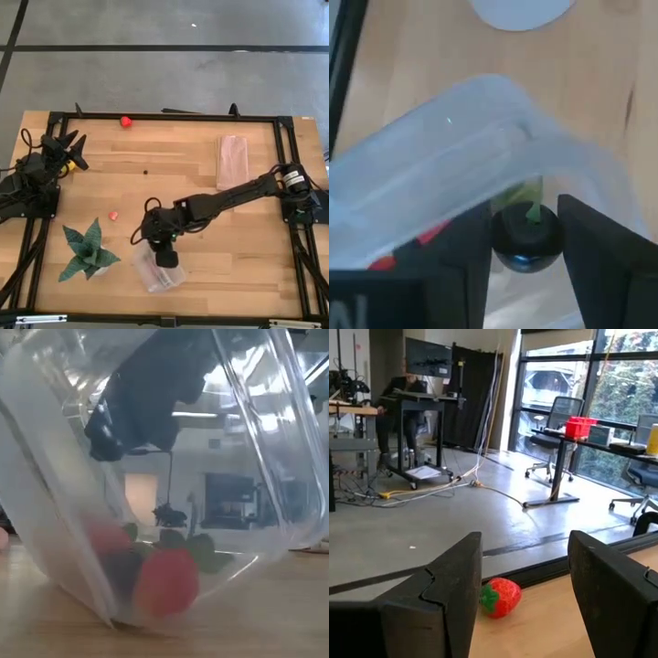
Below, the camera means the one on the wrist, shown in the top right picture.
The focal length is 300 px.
end effector tip to the dark berry at pixel (526, 235) distance: 1.7 centimeters
